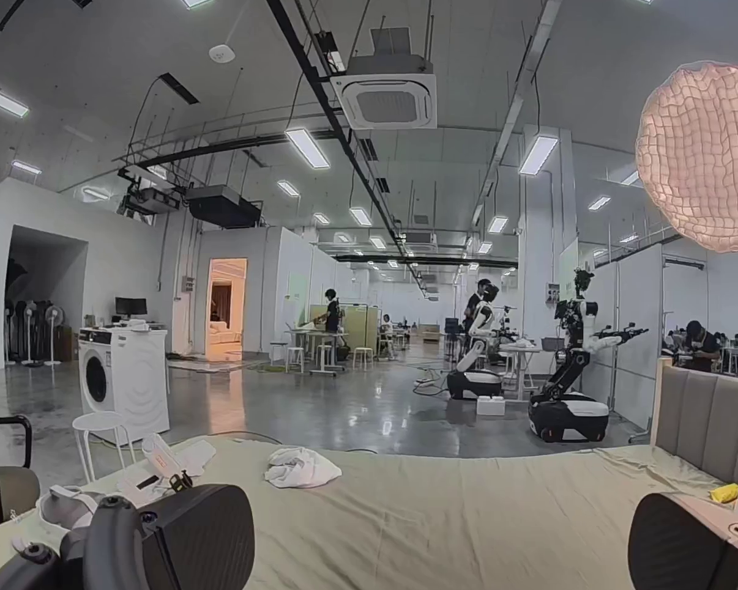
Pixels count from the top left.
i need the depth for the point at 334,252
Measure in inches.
~318.7 inches

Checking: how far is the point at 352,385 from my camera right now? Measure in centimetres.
~524.8 centimetres

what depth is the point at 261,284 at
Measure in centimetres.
~737.3 centimetres

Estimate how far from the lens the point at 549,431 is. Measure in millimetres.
~2416 millimetres

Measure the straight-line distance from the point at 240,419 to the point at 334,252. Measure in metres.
~5.341 metres

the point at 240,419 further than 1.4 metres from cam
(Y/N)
Y

